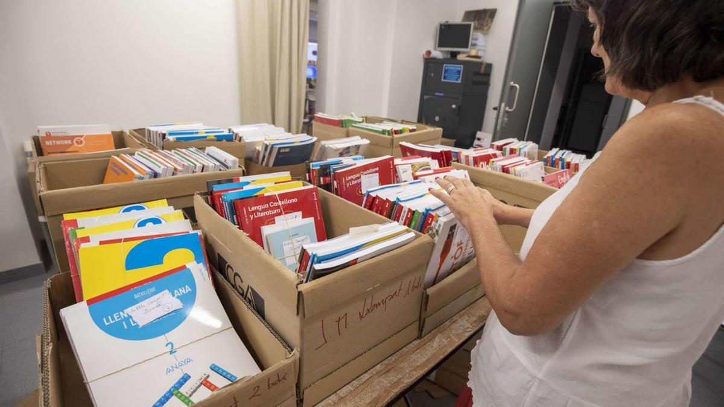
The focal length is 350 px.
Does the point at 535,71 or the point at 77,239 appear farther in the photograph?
the point at 535,71

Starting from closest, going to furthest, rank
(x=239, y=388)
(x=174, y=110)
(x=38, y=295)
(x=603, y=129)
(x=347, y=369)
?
(x=239, y=388) < (x=347, y=369) < (x=38, y=295) < (x=174, y=110) < (x=603, y=129)

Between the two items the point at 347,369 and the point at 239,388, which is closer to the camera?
the point at 239,388

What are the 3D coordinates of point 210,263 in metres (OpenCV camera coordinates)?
(-0.46, 0.18, 1.05)

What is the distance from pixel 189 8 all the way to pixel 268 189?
2.45 metres

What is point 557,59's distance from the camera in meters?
4.29

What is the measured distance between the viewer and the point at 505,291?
58cm

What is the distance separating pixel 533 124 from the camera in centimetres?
398

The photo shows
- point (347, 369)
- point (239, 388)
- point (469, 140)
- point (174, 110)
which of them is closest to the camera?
point (239, 388)

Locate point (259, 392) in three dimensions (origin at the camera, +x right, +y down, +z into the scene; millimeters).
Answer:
(-182, 336, 620)

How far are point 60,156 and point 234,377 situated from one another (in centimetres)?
138

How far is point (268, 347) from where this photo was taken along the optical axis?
767mm

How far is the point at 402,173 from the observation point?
1397 millimetres

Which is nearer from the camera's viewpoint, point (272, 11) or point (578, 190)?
point (578, 190)

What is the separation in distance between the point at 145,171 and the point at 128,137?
932 mm

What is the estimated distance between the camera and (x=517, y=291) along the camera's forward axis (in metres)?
0.56

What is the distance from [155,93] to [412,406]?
284cm

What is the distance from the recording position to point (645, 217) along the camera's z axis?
1.48ft

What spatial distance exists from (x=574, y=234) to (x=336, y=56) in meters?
3.56

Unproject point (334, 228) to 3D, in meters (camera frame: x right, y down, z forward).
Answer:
(-0.09, 0.08, 1.19)

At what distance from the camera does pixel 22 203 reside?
2152 millimetres

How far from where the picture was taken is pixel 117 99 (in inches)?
103

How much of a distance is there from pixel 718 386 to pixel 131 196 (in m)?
2.96
